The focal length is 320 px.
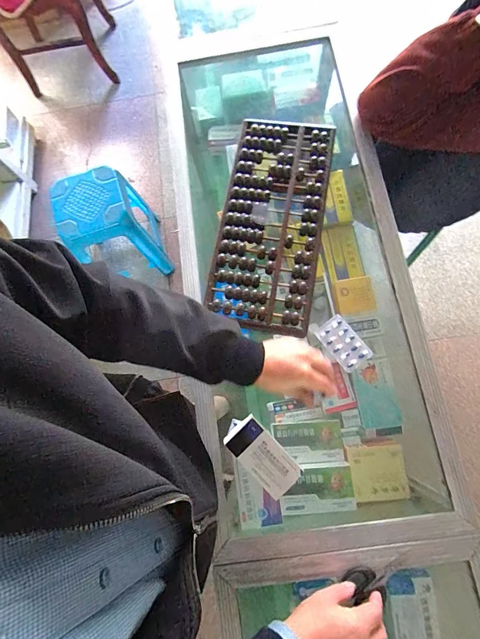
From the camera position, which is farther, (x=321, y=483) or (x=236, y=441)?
(x=321, y=483)

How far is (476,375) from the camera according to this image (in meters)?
1.300

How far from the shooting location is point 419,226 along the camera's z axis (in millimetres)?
958

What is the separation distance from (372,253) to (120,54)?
2019 millimetres

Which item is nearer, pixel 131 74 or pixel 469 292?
pixel 469 292

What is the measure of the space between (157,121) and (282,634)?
6.559 ft

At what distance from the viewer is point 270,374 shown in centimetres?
43.1

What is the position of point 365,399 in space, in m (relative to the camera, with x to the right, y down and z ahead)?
(0.265, 0.170, 0.671)

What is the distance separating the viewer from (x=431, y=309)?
4.480ft

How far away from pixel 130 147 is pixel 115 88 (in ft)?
1.246

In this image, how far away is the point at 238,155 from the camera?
0.603m

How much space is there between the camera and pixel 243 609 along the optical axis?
1.843ft

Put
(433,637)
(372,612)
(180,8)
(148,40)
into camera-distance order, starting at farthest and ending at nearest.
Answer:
(148,40) → (180,8) → (433,637) → (372,612)

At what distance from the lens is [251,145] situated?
0.612 meters

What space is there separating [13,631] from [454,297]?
162.1cm

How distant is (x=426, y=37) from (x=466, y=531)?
29.99 inches

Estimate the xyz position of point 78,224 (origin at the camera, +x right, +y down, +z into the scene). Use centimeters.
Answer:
(-57.5, -33.9, 112.5)

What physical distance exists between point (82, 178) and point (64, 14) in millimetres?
1047

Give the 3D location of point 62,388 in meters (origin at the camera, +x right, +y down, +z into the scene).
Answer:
(-0.122, 0.047, 0.218)

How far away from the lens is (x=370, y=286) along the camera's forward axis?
70.6 cm

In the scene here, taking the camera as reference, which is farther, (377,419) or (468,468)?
(468,468)

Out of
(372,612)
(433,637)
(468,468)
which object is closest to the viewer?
(372,612)

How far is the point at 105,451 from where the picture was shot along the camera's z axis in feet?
0.654
